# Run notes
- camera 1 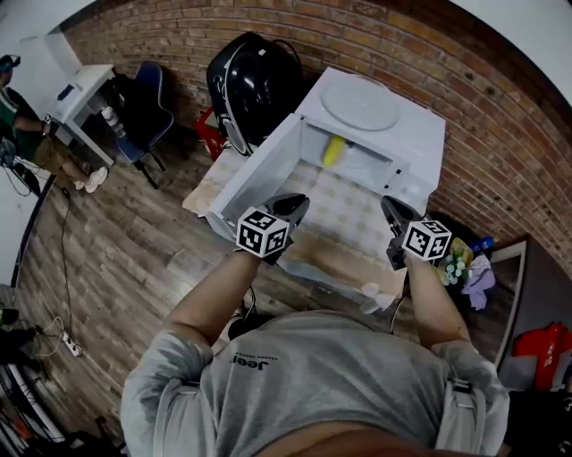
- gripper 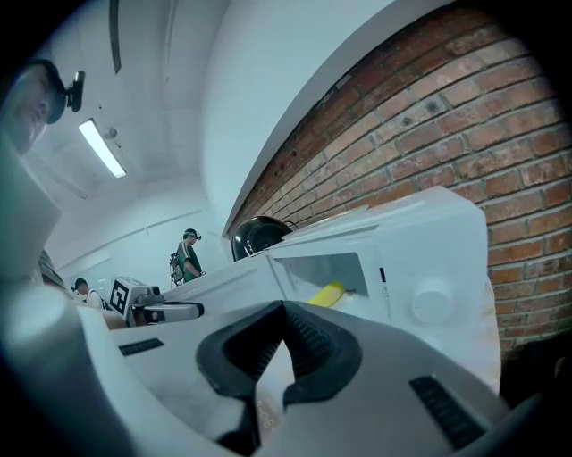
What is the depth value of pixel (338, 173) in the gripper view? about 45.9 cm
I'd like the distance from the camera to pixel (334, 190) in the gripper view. about 49.6 cm
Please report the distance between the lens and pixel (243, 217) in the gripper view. about 147.1 cm
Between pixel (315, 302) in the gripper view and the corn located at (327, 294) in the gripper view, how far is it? about 4.1 cm
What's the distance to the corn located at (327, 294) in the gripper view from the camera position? about 35.9 cm
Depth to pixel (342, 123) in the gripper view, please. about 37.1 cm
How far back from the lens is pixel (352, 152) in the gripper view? about 38.9 cm
